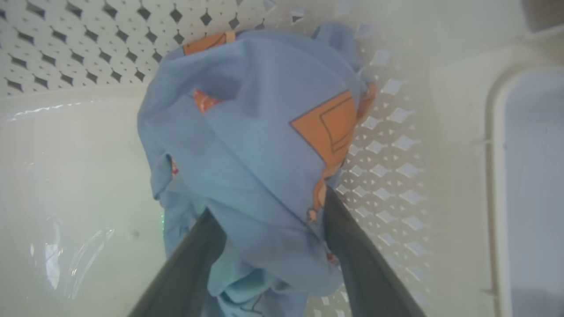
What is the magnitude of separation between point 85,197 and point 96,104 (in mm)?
76

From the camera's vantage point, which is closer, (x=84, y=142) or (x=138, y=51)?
(x=138, y=51)

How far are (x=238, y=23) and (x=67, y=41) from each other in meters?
0.08

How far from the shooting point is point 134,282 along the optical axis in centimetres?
17.2

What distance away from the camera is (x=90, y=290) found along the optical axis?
162 mm

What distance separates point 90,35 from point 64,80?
4.7 cm

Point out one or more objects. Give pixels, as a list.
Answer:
- blue clothes (246, 154)

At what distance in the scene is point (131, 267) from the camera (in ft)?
0.57

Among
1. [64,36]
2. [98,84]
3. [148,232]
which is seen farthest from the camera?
[148,232]

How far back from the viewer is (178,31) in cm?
10.7

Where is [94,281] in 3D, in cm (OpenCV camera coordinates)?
(-15.3, 9.0, 16.4)

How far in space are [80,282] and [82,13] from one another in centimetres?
19.0

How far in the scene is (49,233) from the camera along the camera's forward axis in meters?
0.16

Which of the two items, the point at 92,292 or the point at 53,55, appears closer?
the point at 53,55

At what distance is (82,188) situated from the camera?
0.17 m

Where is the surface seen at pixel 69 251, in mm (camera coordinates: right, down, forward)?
(-171, 64, 160)

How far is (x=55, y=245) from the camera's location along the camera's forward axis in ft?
0.51

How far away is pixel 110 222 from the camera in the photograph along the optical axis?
0.17 metres
